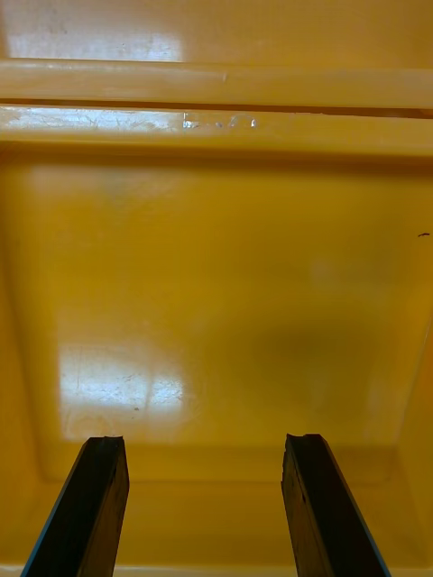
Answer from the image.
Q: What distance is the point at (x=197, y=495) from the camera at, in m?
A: 0.295 m
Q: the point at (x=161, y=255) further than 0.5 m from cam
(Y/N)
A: N
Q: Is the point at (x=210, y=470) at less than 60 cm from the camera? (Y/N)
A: Y
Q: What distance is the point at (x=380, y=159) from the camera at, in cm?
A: 17.1 cm
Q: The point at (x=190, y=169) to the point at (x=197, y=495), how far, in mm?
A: 261 mm
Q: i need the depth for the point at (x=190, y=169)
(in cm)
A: 21.7 cm
